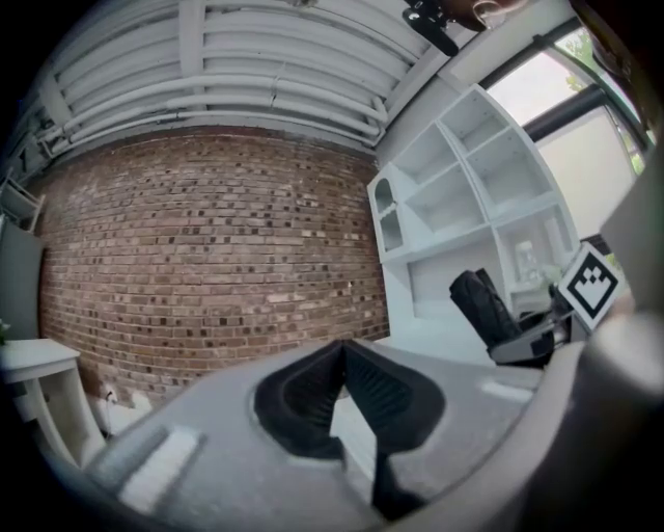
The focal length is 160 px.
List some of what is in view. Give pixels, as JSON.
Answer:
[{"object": "dark folded umbrella", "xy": [483, 307]}]

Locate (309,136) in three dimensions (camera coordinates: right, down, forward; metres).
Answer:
(-0.240, -1.136, 1.169)

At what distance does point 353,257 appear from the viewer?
108.4 cm

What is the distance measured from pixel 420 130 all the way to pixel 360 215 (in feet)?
2.94

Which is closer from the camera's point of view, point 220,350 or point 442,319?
point 220,350

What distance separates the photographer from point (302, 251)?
947 millimetres

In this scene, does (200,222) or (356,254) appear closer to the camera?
(200,222)

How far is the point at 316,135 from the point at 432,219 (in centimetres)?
121.9

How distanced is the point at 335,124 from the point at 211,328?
1713 mm

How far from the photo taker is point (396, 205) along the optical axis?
85.8 centimetres

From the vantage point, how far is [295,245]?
3.069ft

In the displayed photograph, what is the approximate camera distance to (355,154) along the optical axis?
1341 millimetres

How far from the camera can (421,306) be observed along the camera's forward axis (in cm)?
101.1

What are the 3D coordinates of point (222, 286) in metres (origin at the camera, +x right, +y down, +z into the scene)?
(-0.607, 0.123, 0.724)

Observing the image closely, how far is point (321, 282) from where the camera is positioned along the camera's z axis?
954 millimetres

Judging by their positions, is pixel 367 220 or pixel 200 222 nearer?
pixel 200 222

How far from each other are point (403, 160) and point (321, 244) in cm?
76.5

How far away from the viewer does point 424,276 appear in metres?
1.00
